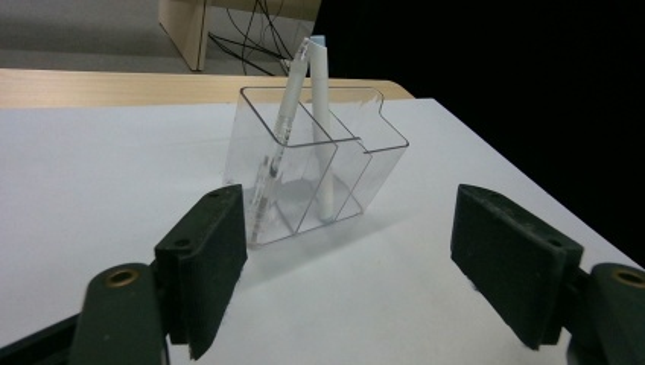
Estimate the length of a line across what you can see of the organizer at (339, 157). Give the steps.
Physical span: about 14.3 cm
Opposite edges: (223, 176), (390, 123)
Apparent span = sqrt((390 - 223)^2 + (176 - 123)^2) = 175 px
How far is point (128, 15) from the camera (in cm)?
185.7
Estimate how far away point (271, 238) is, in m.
0.253
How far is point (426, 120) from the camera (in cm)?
53.0
